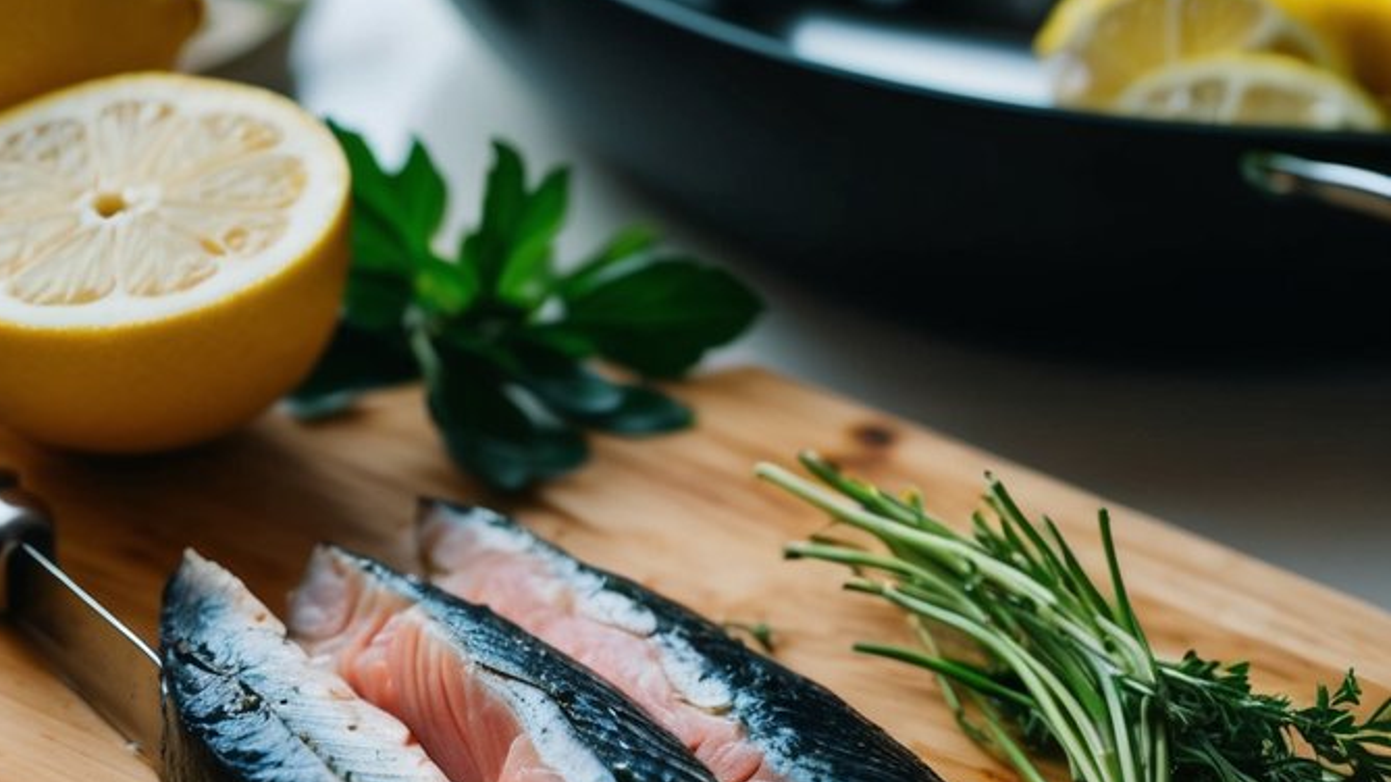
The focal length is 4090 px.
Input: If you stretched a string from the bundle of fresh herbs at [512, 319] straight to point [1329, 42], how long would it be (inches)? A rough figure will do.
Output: Just about 6 inches.
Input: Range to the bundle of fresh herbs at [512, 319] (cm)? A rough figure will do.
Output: Somewhere near 70 centimetres.
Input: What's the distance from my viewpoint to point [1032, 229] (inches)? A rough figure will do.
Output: The camera is 27 inches from point [1032, 229].
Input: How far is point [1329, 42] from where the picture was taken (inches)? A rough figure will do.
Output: Maybe 28 inches.
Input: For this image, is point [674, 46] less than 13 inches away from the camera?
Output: nope
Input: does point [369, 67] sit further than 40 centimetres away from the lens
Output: yep
